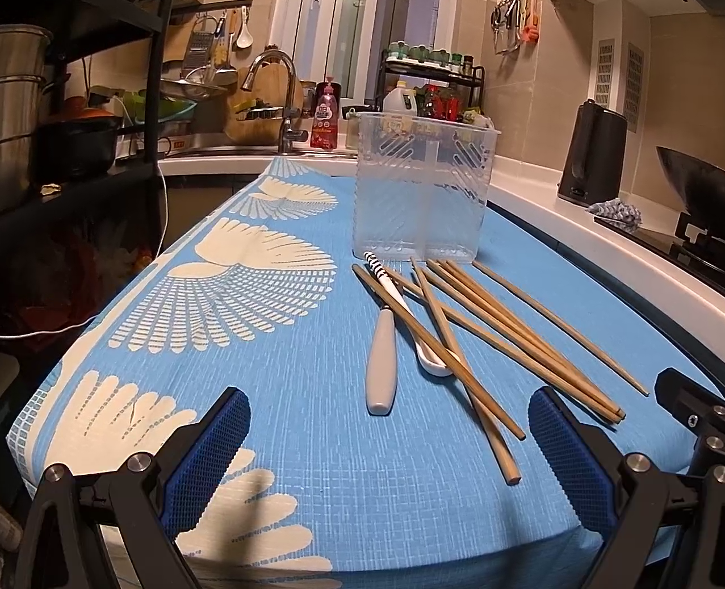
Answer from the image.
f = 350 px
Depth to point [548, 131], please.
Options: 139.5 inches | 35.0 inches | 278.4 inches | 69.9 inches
35.0 inches
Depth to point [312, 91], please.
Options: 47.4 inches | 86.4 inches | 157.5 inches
47.4 inches
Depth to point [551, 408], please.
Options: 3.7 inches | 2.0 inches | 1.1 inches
3.7 inches
